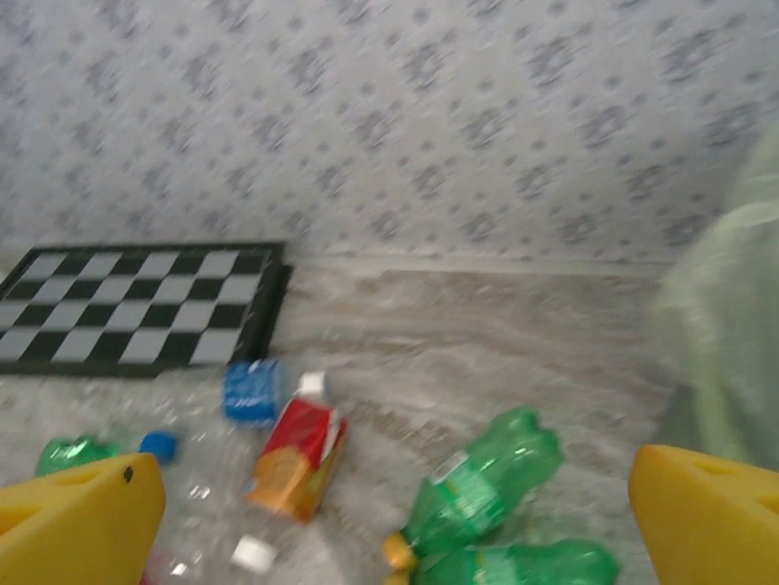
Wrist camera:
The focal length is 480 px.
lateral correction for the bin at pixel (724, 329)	right
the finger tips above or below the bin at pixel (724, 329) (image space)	below
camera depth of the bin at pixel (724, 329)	184 millimetres
